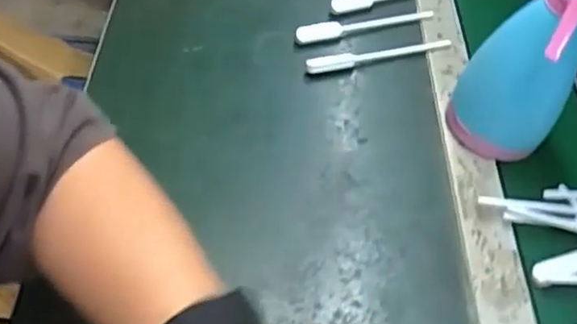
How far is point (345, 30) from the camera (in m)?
0.613
